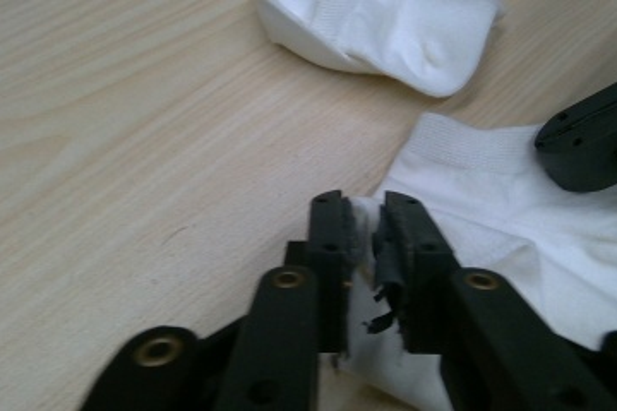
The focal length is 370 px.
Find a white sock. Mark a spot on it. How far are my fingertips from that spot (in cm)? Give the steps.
Where the fingertips would meet: at (364, 230), depth ≈ 11.4 cm
White sock: at (413, 40), depth ≈ 15.4 cm
Forward = object depth - fingertip depth = 15.4 - 11.4 = 4.0 cm
Right of the fingertips ≈ 2.4 cm
Down from the fingertips ≈ -7.6 cm
Straight-line distance = sqrt(forward^2 + right^2 + down^2) = sqrt(4.0^2 + 2.4^2 + (-7.6)^2) = 8.9 cm
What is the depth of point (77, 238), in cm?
12.0
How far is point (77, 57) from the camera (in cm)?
15.4
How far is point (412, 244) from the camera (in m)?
0.079
